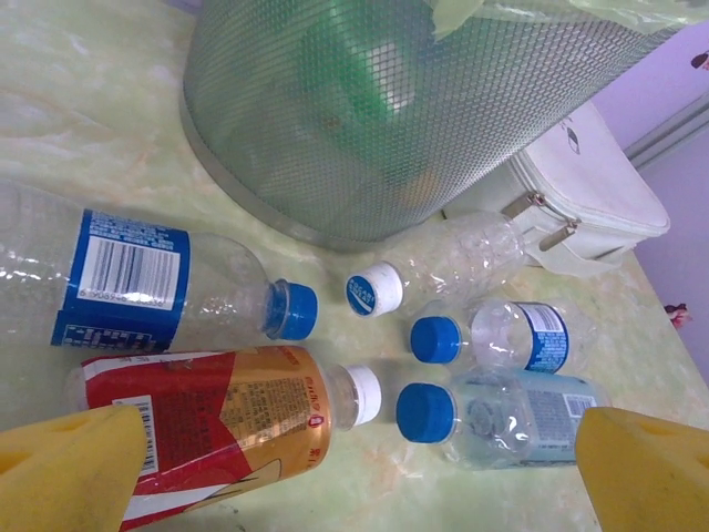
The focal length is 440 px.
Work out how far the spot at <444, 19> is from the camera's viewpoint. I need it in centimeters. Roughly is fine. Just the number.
16
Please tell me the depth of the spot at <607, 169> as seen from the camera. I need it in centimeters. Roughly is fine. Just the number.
45
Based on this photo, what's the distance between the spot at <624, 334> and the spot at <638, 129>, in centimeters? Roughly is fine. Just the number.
35
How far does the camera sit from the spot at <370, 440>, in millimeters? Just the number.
251
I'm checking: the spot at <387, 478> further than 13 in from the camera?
No.
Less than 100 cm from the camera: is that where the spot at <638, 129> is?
Yes.
